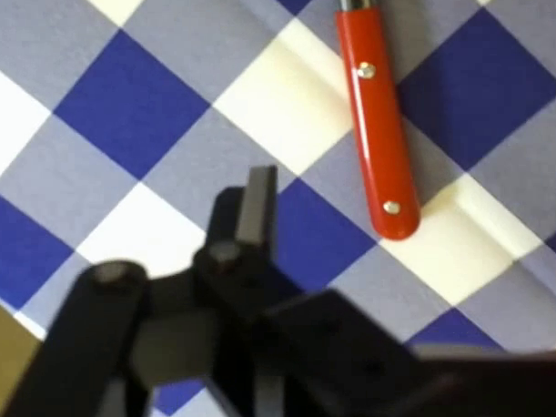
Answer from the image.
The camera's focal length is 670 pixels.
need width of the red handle 1.6 cm.
